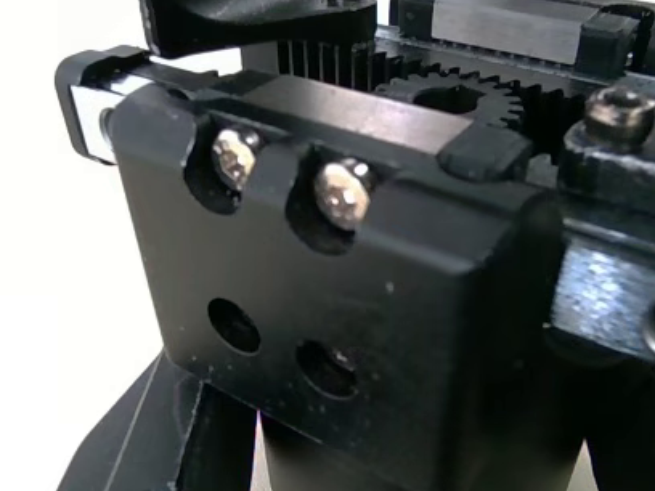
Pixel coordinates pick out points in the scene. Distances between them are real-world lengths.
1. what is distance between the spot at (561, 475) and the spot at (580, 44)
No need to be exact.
I get 5 cm.
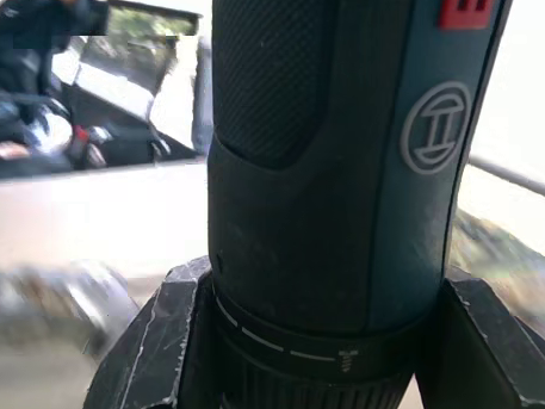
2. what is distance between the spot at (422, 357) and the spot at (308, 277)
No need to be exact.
I get 3 cm.
